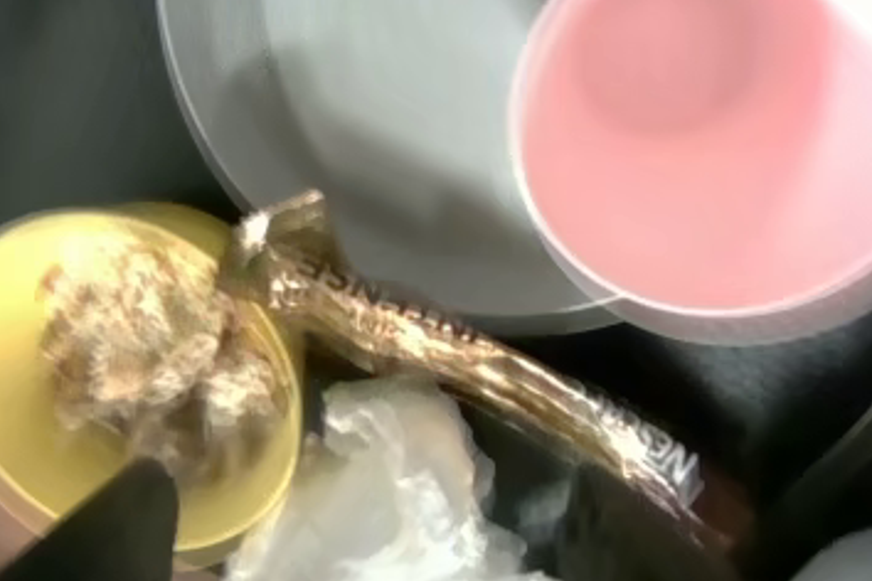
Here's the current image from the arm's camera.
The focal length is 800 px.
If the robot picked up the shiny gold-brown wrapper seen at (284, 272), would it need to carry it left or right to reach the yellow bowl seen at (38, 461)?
left

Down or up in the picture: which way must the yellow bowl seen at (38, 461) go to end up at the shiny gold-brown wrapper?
up

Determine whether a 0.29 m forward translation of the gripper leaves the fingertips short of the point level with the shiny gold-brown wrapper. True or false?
false

